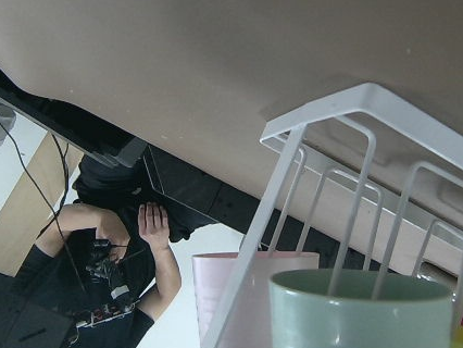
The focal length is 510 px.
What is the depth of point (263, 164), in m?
0.46
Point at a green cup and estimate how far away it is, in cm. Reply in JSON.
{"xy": [346, 328], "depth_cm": 17.5}
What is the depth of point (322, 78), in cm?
24.0
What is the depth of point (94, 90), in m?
0.48
